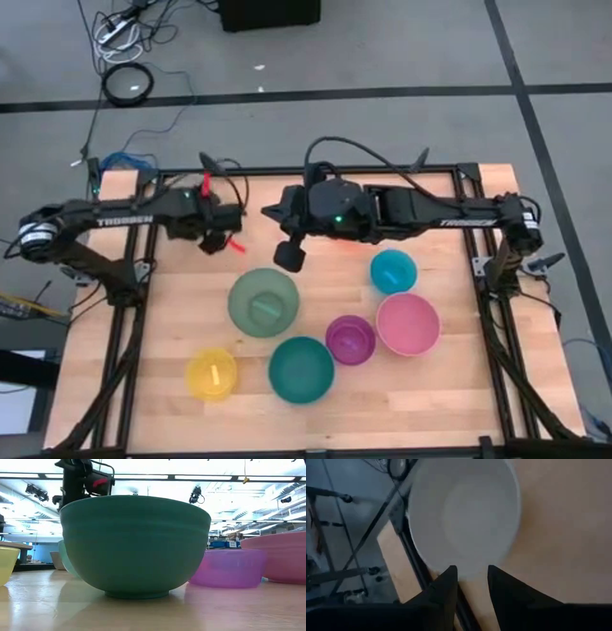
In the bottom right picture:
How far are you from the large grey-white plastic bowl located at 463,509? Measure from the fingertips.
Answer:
Roughly 17.1 cm.
